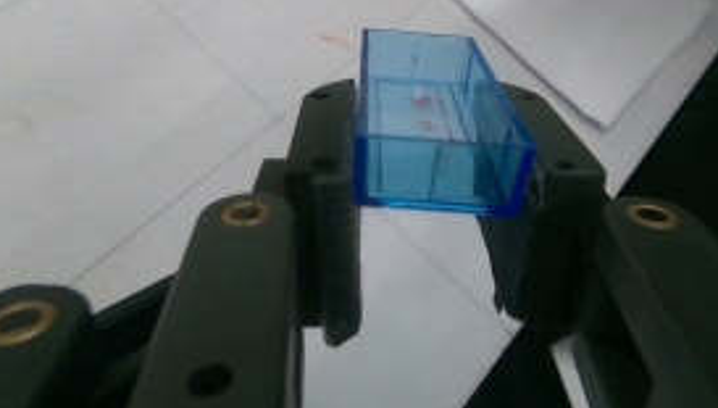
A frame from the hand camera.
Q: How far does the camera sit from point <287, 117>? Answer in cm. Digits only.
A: 20.0
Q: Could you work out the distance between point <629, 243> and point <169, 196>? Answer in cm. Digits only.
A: 14.3
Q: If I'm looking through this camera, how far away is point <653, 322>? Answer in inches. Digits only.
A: 2.5
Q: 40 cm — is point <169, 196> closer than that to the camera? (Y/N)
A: Y
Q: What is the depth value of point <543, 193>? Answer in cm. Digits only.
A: 8.5
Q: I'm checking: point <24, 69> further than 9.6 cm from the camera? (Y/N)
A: Y
